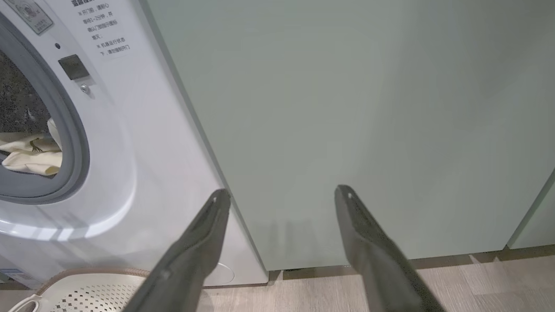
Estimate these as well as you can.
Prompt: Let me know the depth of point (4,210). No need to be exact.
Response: approx. 0.41 m

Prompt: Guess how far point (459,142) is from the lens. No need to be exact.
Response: approx. 0.28 m

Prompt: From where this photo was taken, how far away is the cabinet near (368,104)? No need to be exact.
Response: approx. 0.25 m

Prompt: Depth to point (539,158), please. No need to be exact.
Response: approx. 0.29 m

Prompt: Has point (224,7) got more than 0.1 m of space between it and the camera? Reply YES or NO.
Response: YES

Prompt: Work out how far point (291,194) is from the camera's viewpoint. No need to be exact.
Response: approx. 0.34 m

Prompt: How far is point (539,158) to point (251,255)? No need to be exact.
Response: approx. 0.43 m

